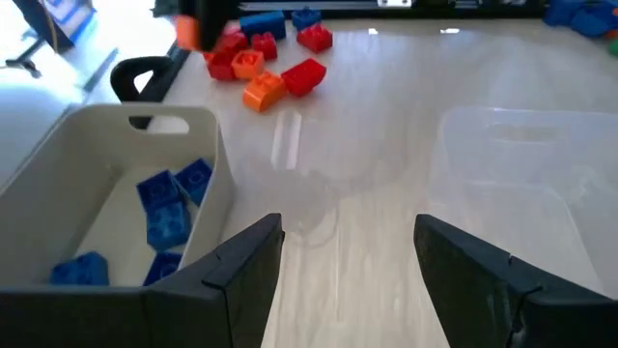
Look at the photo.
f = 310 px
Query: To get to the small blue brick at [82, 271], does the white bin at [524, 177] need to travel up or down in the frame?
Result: Down
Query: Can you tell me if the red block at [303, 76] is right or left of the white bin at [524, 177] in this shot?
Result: Left
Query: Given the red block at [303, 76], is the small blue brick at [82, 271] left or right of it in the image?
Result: Left
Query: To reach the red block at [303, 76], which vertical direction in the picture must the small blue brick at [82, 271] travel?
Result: Up
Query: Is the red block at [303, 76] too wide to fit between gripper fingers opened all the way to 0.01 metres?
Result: Yep
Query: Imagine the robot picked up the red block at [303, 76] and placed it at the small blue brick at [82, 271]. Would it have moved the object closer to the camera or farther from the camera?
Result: Closer
